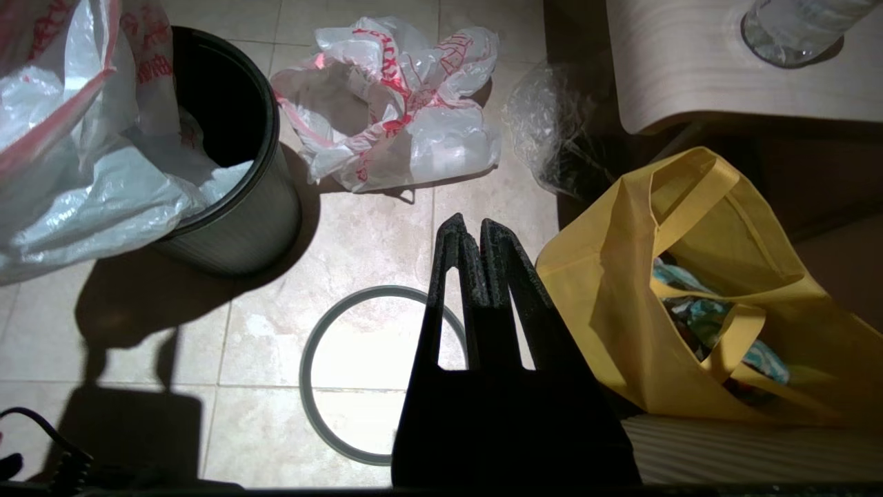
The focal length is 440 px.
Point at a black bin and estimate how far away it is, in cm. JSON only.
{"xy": [231, 239], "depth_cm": 52.8}
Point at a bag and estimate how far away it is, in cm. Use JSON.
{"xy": [685, 209], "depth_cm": 44.4}
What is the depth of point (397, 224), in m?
0.73
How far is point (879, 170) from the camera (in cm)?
56.3
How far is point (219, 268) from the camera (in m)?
0.61
